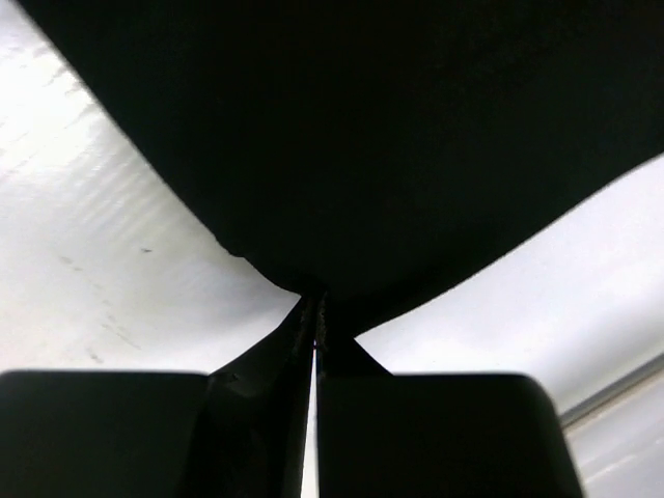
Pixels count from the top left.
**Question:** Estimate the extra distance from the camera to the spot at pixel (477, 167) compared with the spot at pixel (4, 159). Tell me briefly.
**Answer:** About 38mm.

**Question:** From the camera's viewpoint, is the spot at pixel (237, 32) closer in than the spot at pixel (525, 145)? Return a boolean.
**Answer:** True

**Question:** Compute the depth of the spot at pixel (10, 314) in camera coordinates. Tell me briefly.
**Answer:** It's about 129mm away.

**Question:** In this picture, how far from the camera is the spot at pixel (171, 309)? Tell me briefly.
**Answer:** Around 145mm.

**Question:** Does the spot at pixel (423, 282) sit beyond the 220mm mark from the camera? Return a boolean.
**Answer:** False

